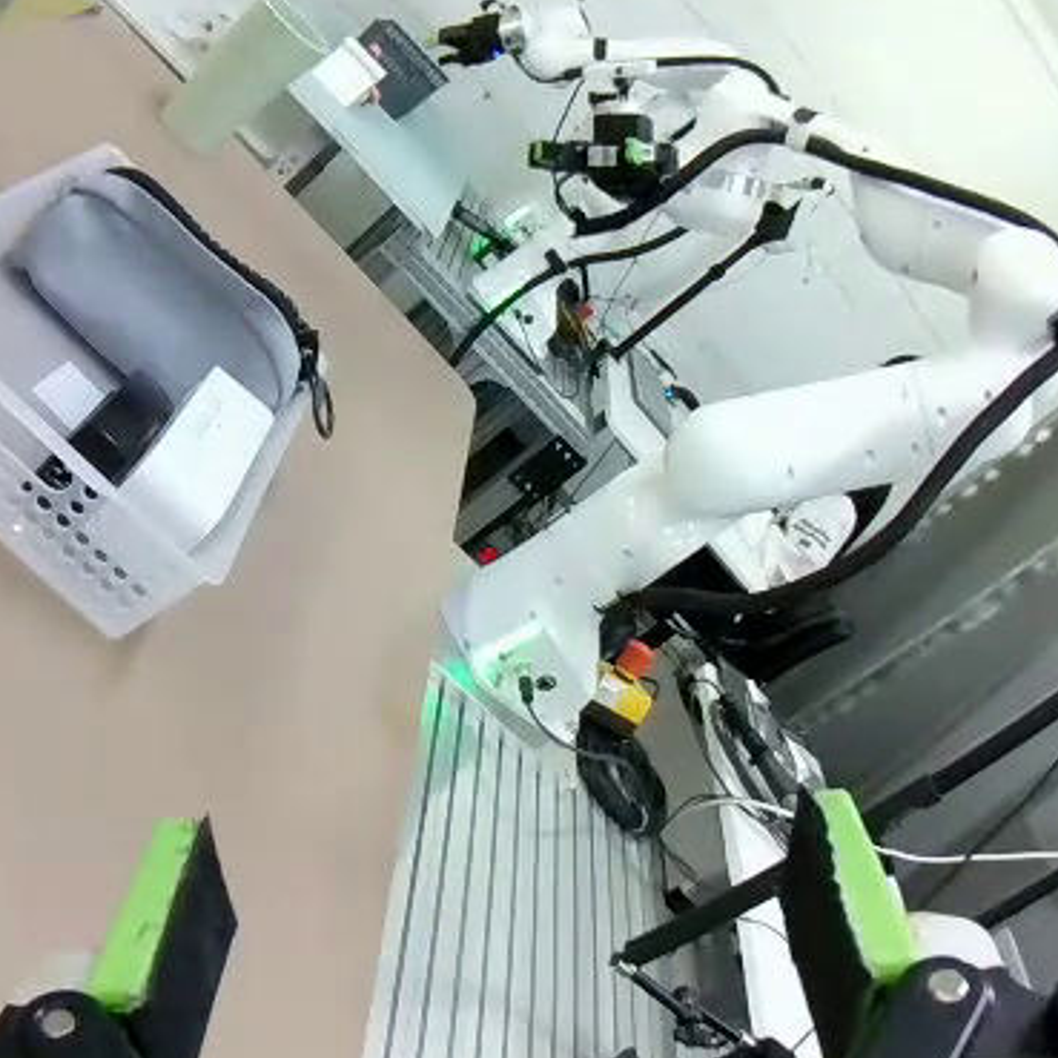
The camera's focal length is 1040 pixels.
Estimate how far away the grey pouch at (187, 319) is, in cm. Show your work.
Physical size ≈ 9.0 cm
Edges: (141, 372), (238, 262)
Size in pixels = √((238 − 141)² + (372 − 262)²) = 147 px
Distance from the camera = focal length × physical size ÷ size in pixels = 1040 × 9.0 ÷ 147 = 63.7 cm
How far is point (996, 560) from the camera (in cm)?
333.7
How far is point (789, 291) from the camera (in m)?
3.330
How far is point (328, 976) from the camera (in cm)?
46.6
